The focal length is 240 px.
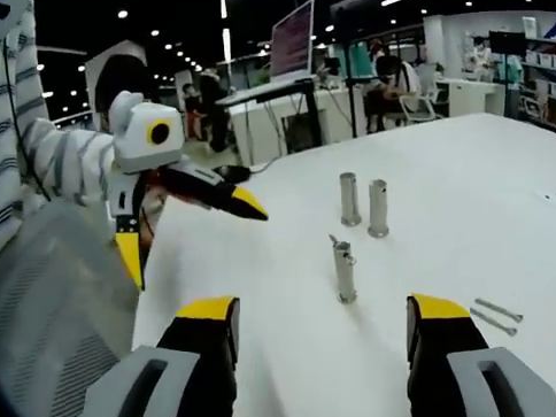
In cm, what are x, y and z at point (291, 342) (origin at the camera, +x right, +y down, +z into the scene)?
(0.7, 11.0, 17.9)

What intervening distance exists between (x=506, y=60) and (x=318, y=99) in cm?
301.5

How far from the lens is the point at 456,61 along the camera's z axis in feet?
11.756

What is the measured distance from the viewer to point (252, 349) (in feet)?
0.589

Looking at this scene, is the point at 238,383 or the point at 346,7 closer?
the point at 238,383

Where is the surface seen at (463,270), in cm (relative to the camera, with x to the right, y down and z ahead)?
(17.7, 6.5, 18.2)

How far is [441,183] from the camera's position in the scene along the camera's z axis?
1.068ft

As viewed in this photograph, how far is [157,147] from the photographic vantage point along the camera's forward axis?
22.6 cm

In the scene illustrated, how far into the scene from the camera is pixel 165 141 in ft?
0.753

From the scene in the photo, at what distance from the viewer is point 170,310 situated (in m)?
0.233

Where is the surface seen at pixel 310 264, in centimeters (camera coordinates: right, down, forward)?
(3.4, 6.0, 25.4)

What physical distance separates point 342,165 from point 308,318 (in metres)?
0.339

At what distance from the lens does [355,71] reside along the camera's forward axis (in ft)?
5.197

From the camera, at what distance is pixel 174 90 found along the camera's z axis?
4.899 m

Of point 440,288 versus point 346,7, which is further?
point 346,7

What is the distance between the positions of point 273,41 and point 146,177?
827 millimetres

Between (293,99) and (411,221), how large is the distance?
1699mm

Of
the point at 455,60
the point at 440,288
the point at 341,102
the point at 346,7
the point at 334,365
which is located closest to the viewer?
the point at 334,365

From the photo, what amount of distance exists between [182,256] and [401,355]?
0.285 metres

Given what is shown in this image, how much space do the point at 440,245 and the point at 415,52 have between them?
620.7cm

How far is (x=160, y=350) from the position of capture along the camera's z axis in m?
0.092

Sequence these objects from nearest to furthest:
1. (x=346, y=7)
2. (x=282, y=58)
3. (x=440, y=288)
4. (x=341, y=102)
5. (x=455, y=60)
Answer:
1. (x=440, y=288)
2. (x=282, y=58)
3. (x=346, y=7)
4. (x=341, y=102)
5. (x=455, y=60)

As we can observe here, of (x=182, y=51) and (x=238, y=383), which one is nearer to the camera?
(x=238, y=383)
